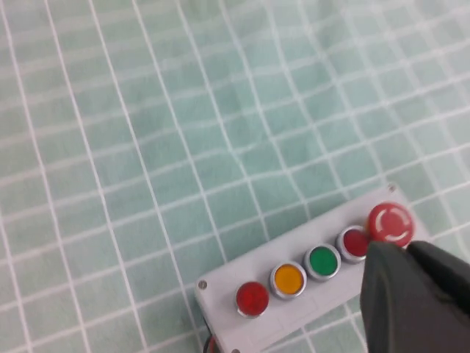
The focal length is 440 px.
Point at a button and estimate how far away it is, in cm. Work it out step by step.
Pixel: (391, 223)
Edges: (369, 218), (414, 228)
Size in the image = sqrt((414 - 369)^2 + (228 - 218)^2) = 46 px
True size ≈ 3.8 cm
Depth = focal length * true size / size in the image = 440 * 3.8 / 46 = 36.3 cm
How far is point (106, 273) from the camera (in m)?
0.430
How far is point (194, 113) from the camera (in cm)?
49.5
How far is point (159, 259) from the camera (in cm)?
43.7
